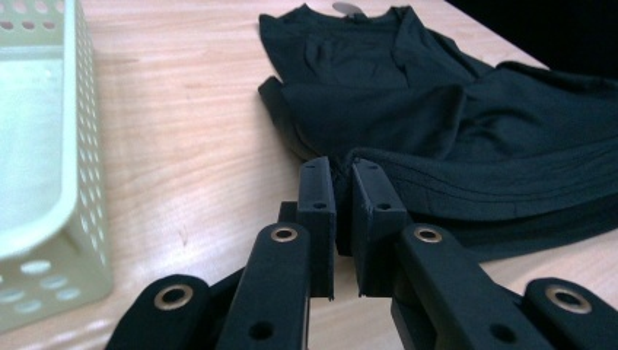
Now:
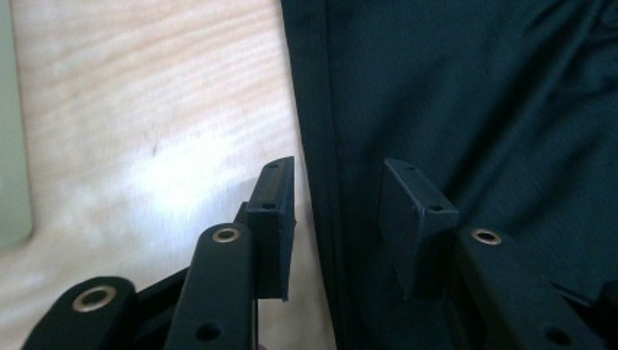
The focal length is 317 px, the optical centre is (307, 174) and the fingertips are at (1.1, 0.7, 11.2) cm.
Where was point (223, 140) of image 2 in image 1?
[228, 238]
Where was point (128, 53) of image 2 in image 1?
[171, 179]
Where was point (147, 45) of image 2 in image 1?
[183, 174]
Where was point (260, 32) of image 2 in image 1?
[254, 169]
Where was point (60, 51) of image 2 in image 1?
[129, 176]
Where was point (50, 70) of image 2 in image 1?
[122, 189]
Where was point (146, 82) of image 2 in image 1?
[182, 198]
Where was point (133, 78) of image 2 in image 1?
[174, 195]
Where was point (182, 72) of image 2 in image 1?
[205, 192]
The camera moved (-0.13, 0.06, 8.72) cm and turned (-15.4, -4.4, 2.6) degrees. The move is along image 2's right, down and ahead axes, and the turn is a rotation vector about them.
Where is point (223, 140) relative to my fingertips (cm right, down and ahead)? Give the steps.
Match in image 1: (228, 238)
Lens distortion: small
Corrected for the turn = (228, 238) rotated by (15.4, 4.4, -2.6) degrees = (256, 154)
Shift in x = 256 - 223 = 33 px
Pixels from centre = 256 - 307 = -51 px
Depth = (focal length * move right - pixels from centre * move ahead) / shift = (317 * (-0.13) - (-51) * 8.72) / 33 = (-41.21 - (-444.72)) / 33 = 403.51 / 33 = 12.2 cm
Right of the camera = (x - centre x) * depth / focal length = (223 - 307) * 12.2 / 317 = -3.2 cm
Down from the camera = (y - centre y) * depth / focal length = (140 - 174) * 12.2 / 317 = -1.3 cm
From the fingertips = (right, down, depth) - fingertips = (-3.2, -1.3, 12.2) - (1.1, 0.7, 11.2) = (-4.3, -2.0, 1.0) cm
Between the fingers? maybe
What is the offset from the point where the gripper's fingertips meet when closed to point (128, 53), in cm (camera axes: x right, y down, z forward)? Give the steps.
Match in image 1: (171, 179)
Lens distortion: small
Corrected for the turn = (171, 179) rotated by (15.4, 4.4, -2.6) degrees = (194, 99)
Shift in x = 194 - 128 = 66 px
Pixels from centre = 194 - 307 = -113 px
Depth = (focal length * move right - pixels from centre * move ahead) / shift = (317 * (-0.13) - (-113) * 8.72) / 66 = (-41.21 - (-985.36)) / 66 = 944.15 / 66 = 14.3 cm
Right of the camera = (x - centre x) * depth / focal length = (128 - 307) * 14.3 / 317 = -8.1 cm
Down from the camera = (y - centre y) * depth / focal length = (53 - 174) * 14.3 / 317 = -5.5 cm
From the fingertips = (right, down, depth) - fingertips = (-8.1, -5.5, 14.3) - (1.1, 0.7, 11.2) = (-9.2, -6.2, 3.1) cm
Between the fingers? no
